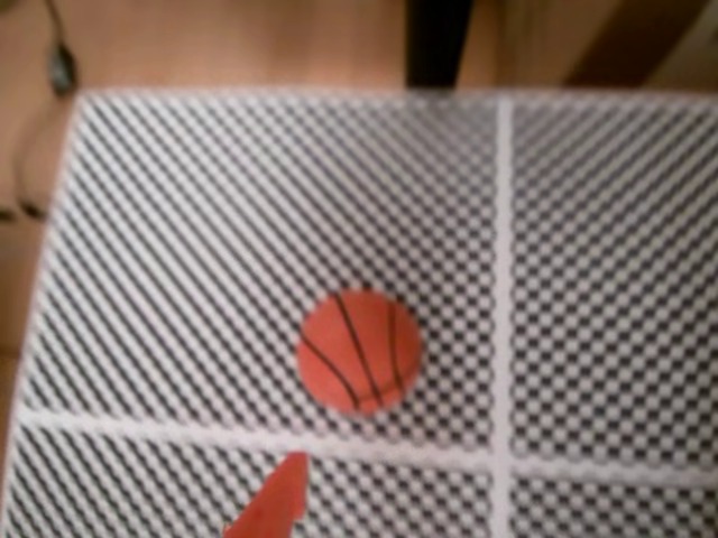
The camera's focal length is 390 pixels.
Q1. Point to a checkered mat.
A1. 583,257

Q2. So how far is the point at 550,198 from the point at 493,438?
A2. I'd say 5.2 in.

